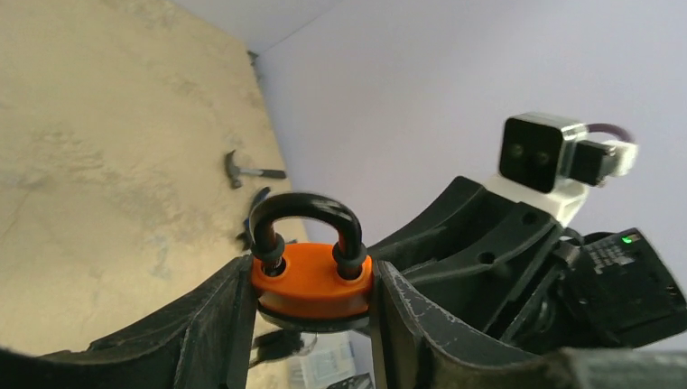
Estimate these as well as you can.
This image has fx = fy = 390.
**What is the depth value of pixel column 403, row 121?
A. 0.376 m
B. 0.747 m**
B

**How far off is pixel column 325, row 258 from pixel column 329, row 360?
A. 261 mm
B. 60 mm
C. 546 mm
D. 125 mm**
C

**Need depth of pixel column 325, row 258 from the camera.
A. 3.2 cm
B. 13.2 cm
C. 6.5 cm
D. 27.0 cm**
B

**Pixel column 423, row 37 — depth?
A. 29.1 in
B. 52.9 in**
A

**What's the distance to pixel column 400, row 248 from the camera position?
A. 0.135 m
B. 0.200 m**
B

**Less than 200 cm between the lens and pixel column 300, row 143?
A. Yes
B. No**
A

